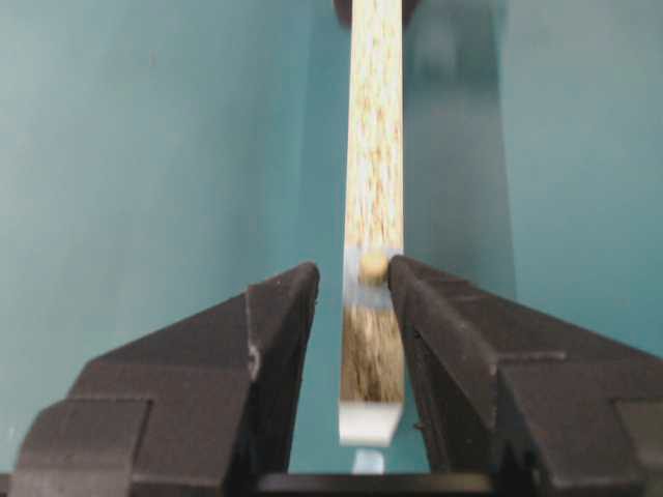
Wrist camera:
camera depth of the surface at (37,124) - 24.6 cm
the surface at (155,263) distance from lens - 22.2 cm
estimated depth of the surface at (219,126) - 24.3 cm
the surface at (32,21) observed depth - 26.4 cm
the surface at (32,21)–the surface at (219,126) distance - 9.2 cm
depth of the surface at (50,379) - 20.6 cm
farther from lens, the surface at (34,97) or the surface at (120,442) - The surface at (34,97)
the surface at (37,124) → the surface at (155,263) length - 7.5 cm
